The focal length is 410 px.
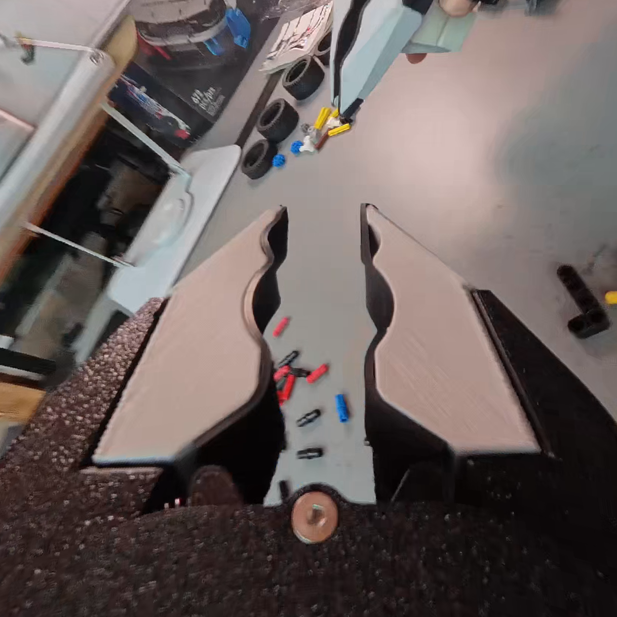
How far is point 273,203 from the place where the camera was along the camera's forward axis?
0.379 meters

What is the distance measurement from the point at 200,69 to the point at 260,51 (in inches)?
3.83

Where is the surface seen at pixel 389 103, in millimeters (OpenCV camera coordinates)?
(69, -173, 314)

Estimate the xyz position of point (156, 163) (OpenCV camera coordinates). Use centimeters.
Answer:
(-66.5, -66.0, 178.7)

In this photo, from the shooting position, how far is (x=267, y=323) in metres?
0.089

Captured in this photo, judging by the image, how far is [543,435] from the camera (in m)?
0.066

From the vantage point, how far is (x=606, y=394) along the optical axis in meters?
0.160

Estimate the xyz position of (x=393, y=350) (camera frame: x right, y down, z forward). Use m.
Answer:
(0.017, 0.007, 0.081)

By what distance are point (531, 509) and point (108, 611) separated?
5.3 cm

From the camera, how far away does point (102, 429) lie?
0.072 metres

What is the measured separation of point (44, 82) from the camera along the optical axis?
0.365 meters

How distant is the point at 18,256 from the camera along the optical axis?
1602 mm

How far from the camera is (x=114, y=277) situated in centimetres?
56.6

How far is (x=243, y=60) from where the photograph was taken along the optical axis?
55.4 centimetres
